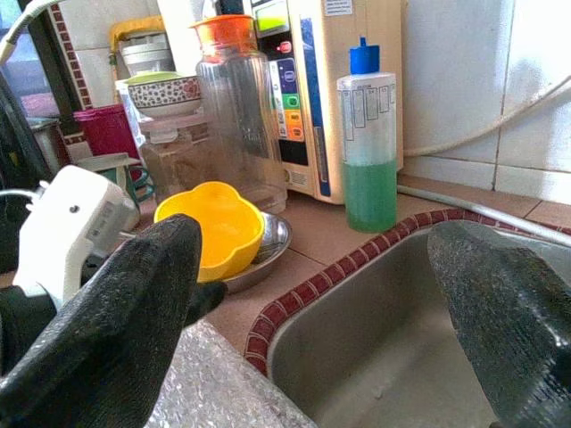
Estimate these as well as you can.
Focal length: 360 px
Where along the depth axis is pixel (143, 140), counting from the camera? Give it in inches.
20.5 inches or so.

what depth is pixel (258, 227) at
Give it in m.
Approximately 0.347 meters.

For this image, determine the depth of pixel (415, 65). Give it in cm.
Around 48.2 centimeters.

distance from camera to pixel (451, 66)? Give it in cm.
44.7 centimeters or so.

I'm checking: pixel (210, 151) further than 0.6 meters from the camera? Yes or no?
No

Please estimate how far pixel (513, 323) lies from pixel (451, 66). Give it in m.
0.461 meters

